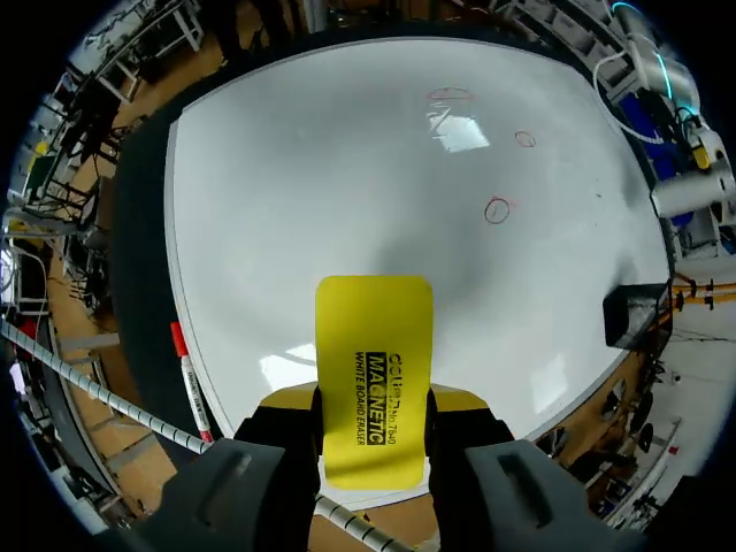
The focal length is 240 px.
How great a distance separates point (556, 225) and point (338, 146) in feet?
0.836

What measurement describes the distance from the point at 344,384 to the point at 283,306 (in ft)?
0.418

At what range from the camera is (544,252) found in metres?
0.214

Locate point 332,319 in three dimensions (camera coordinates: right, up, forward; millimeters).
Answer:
(-17, -16, 101)

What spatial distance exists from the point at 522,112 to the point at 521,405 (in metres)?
0.373

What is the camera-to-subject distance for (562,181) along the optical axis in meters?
0.222

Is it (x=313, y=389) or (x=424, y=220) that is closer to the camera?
(x=313, y=389)

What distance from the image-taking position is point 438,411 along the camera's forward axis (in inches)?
3.20

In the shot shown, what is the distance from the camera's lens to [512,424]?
0.663 feet

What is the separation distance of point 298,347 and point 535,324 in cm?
23.4

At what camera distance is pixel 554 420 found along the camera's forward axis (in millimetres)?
204

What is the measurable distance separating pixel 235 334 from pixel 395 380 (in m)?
0.172

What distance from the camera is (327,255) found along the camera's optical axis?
206 mm

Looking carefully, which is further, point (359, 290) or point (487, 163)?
point (487, 163)

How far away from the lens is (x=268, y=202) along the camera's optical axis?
0.207 metres

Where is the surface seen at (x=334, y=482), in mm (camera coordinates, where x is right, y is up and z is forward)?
(-20, -99, 88)

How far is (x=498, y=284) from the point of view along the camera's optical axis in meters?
0.210

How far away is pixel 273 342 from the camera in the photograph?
0.199 meters

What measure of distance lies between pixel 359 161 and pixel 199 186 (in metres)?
0.182

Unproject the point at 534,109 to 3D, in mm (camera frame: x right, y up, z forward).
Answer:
(234, 251, 229)
